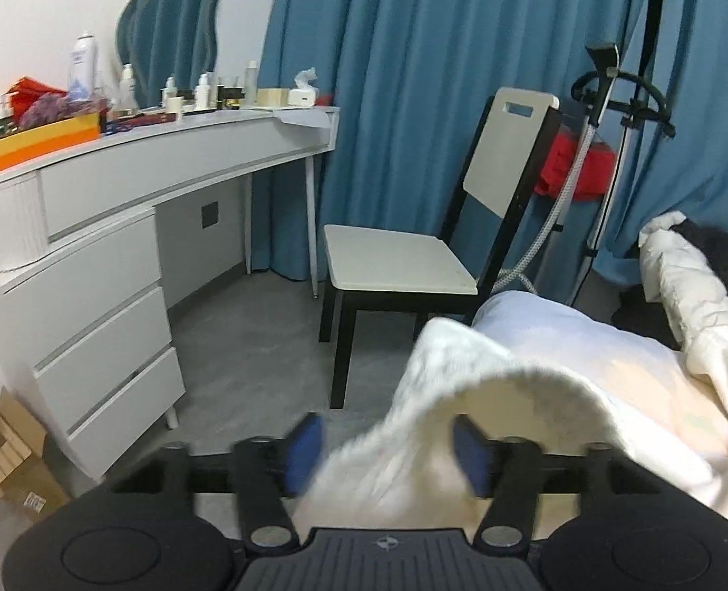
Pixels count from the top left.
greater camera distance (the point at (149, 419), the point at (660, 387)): The point at (149, 419).
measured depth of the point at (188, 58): 114.7 cm.
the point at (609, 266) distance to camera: 120.7 cm.
